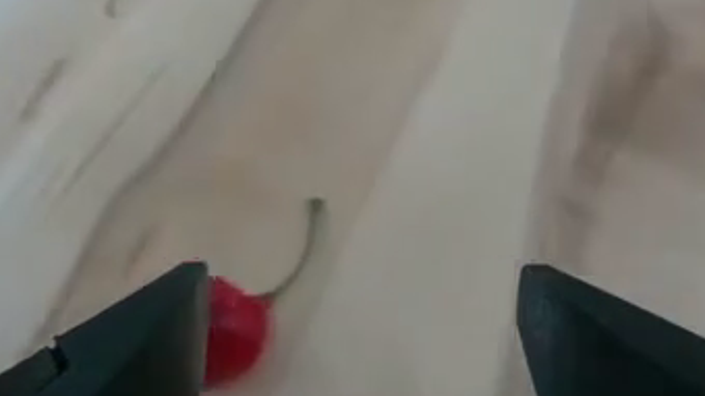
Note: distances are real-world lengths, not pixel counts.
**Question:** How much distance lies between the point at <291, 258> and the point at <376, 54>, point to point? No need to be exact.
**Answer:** 7 cm

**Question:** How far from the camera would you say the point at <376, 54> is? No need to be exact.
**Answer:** 19 cm

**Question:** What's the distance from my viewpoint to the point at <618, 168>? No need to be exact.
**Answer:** 19 cm

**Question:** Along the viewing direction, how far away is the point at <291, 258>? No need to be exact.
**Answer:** 16 cm

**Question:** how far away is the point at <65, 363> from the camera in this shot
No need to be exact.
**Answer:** 7 cm

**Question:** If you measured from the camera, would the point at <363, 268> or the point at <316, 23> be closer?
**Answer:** the point at <363, 268>

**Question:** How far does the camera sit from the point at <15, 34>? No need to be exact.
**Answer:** 18 cm

